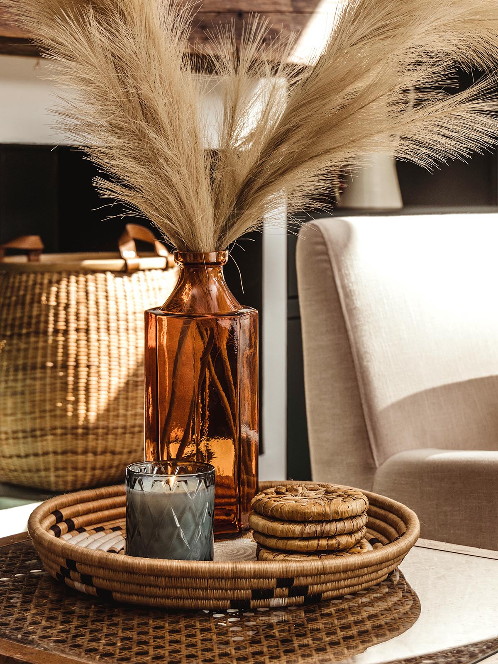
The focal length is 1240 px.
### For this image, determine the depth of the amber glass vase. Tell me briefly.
Roughly 1231 mm.

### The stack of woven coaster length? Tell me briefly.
106 mm or so.

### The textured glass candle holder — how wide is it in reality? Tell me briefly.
Just about 77 mm.

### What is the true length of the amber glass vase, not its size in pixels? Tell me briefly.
It's about 286 mm long.

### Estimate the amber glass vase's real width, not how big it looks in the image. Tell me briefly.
Maybe 113 mm.

